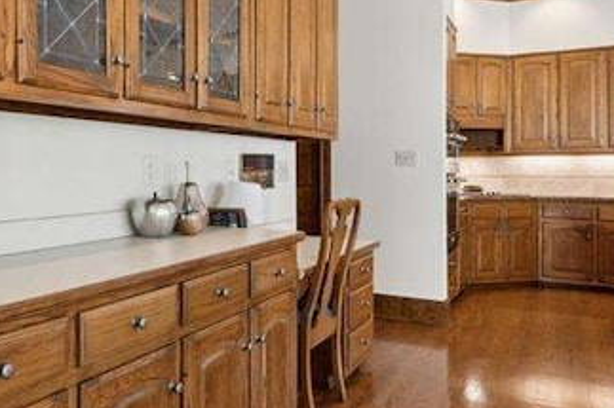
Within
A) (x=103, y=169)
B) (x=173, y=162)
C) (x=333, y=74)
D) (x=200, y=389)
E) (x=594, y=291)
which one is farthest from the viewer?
(x=594, y=291)

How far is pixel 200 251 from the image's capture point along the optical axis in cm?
192

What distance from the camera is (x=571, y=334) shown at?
4532 mm

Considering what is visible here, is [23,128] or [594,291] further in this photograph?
[594,291]

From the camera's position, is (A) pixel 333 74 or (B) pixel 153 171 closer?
(B) pixel 153 171

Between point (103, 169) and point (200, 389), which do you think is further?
point (103, 169)

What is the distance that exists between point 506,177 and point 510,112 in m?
0.76

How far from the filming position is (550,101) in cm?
662

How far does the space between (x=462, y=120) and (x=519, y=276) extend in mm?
1680

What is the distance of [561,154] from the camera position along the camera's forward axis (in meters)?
6.72

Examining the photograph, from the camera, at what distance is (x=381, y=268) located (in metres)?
4.88

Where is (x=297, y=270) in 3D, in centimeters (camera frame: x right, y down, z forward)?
(-5, 28, 255)

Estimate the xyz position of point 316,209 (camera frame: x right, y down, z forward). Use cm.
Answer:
(6, 4, 492)

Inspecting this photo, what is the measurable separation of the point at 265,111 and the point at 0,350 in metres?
1.87

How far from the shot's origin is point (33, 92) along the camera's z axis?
1507 millimetres

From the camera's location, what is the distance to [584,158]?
22.3ft

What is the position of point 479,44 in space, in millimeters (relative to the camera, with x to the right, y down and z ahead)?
(1825, -1722, 6734)

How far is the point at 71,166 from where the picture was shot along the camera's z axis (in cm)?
204

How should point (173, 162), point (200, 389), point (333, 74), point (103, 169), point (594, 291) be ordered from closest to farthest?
point (200, 389), point (103, 169), point (173, 162), point (333, 74), point (594, 291)

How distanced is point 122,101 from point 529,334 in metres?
3.63

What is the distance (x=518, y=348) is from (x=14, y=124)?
349cm

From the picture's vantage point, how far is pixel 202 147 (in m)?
2.84

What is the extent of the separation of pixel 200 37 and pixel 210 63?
0.39 feet
